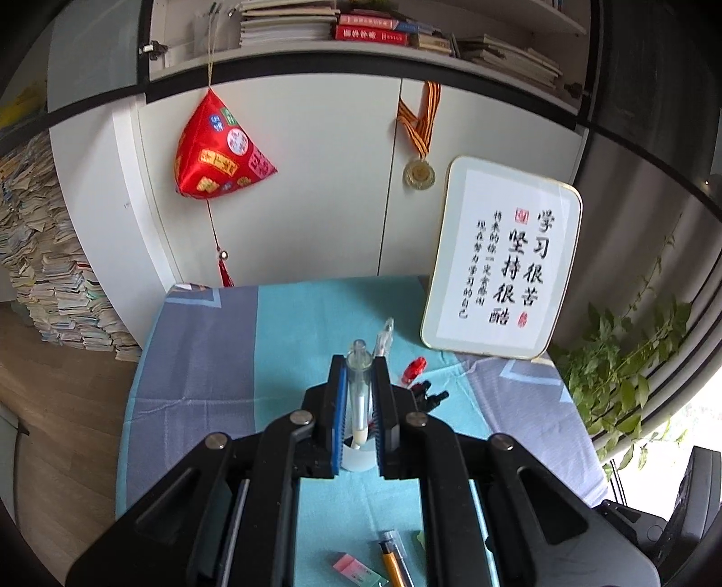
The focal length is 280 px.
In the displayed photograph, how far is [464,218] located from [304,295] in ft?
0.806

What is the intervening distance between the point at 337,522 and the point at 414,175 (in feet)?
1.896

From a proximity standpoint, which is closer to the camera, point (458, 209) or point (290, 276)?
point (458, 209)

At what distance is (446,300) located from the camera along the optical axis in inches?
12.72

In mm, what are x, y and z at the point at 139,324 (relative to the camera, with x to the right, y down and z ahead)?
(-655, 86, 612)

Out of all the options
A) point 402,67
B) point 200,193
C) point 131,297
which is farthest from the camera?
point 131,297

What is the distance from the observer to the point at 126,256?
462 mm

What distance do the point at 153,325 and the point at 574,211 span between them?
609 millimetres

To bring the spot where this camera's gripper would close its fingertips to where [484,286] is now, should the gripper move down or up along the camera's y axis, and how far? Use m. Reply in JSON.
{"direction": "up", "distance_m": 0.045}

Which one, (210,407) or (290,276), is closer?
(210,407)

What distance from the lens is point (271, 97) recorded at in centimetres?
37.8

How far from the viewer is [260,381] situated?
293 mm

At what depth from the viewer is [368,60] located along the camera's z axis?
367 mm

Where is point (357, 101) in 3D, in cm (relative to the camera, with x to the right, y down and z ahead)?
(-1.0, -34.9, 41.3)

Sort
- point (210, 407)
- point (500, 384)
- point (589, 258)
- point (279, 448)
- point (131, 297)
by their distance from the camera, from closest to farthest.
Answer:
1. point (279, 448)
2. point (210, 407)
3. point (500, 384)
4. point (131, 297)
5. point (589, 258)

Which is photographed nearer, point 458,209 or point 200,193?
point 458,209

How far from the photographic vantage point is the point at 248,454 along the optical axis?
0.067 metres

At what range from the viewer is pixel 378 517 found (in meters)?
0.196

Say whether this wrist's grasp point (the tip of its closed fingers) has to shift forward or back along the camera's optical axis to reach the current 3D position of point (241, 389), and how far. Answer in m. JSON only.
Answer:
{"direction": "forward", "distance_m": 0.151}

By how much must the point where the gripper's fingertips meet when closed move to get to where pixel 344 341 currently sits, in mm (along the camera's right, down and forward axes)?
(-22, 24, 217)

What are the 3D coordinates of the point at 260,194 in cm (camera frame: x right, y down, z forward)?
(-20.7, -20.2, 50.8)

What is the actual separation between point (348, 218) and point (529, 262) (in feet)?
1.290

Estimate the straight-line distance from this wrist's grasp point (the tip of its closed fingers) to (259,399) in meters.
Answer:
0.202

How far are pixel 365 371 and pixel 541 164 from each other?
0.707 meters

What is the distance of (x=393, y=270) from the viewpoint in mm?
706

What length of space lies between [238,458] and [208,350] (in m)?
0.297

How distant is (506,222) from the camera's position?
0.287 m
